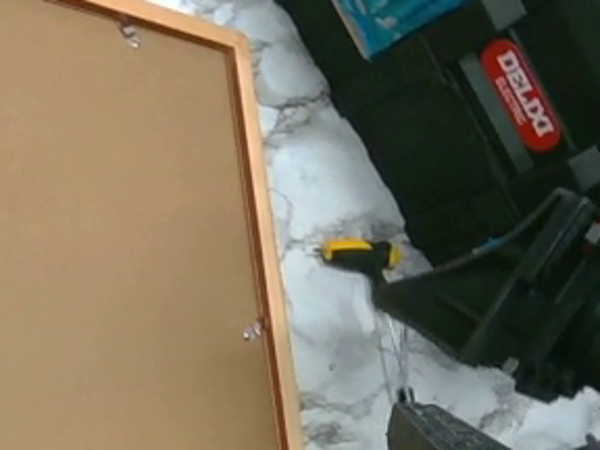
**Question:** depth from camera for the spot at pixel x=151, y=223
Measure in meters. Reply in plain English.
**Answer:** Looking through the camera, the spot at pixel x=151, y=223 is about 0.500 m away.

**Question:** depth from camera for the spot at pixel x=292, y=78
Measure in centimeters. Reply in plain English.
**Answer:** Looking through the camera, the spot at pixel x=292, y=78 is about 64.2 cm away.

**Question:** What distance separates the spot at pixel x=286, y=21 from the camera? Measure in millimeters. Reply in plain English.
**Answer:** In this image, the depth of the spot at pixel x=286, y=21 is roughly 659 mm.

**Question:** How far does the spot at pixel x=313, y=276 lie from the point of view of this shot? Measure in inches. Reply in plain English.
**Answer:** The spot at pixel x=313, y=276 is at a depth of 23.1 in.

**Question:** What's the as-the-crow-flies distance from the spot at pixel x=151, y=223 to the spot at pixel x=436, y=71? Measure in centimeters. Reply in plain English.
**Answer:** Measured in 3D, the distance from the spot at pixel x=151, y=223 to the spot at pixel x=436, y=71 is 22.3 cm.

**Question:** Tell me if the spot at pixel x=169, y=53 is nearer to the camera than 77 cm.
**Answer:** yes

